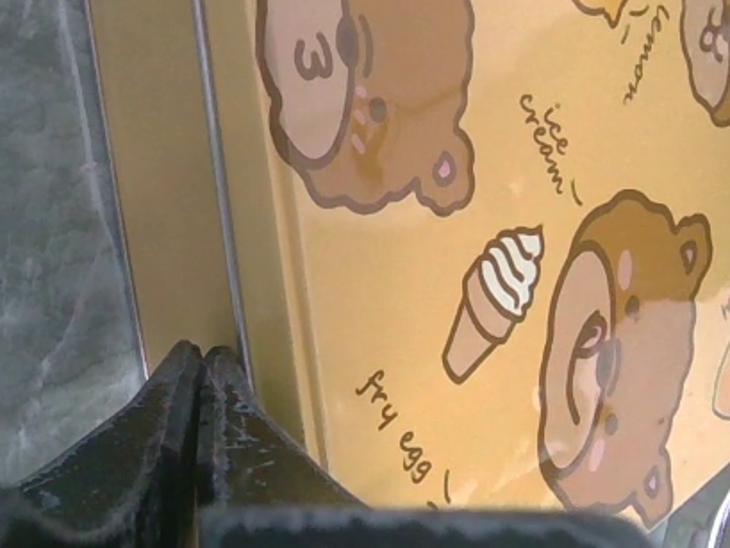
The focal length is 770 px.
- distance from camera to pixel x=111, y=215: 16.6 centimeters
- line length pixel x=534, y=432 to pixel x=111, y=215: 10.5 centimeters
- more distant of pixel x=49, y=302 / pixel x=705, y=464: Pixel x=705, y=464
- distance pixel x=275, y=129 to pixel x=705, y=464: 18.2 centimeters
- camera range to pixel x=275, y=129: 11.9 centimeters
